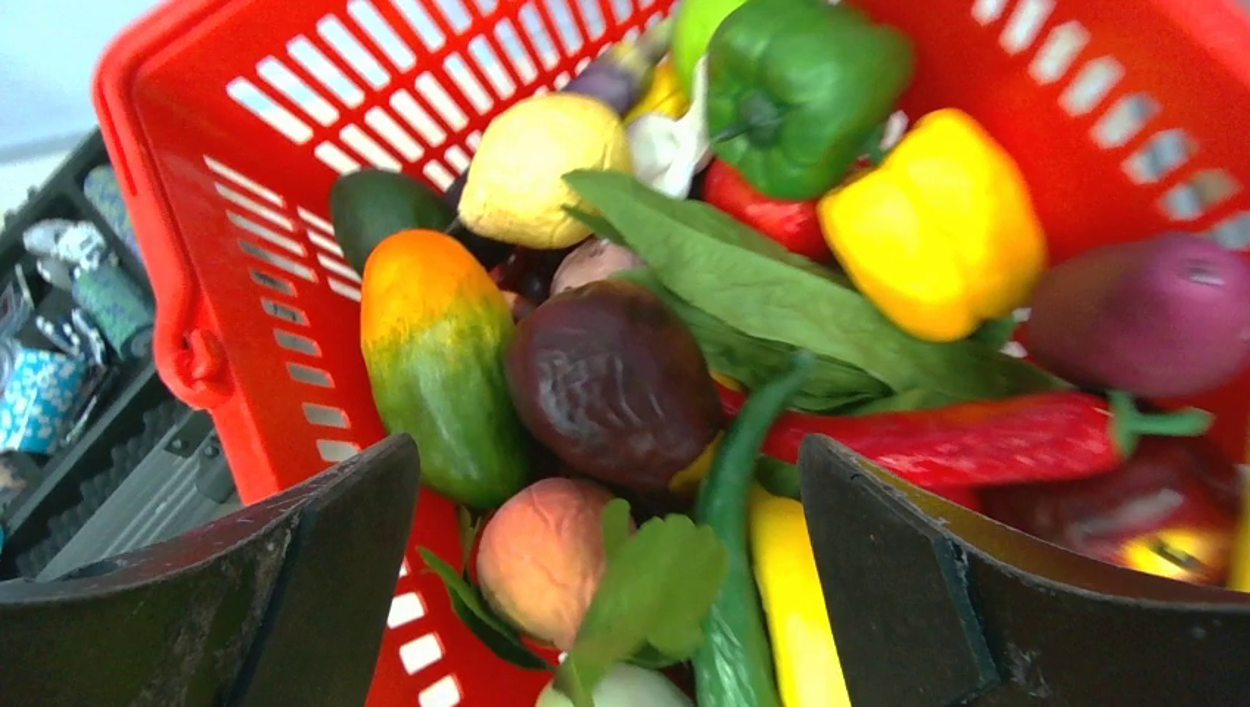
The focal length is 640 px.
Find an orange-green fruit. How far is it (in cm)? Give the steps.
Pixel: (435, 315)
Edges: (422, 230), (462, 502)
Size in pixels = √((462 - 422)² + (502 - 230)²) = 275 px
Real size ≈ 11.4 cm
Distance from the camera = focal length · real size / size in pixels = 640 · 11.4 / 275 = 26.5 cm
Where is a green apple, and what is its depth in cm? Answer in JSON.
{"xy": [692, 28], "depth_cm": 30.4}
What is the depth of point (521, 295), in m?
0.31
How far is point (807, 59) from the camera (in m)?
0.23
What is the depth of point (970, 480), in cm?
21.1
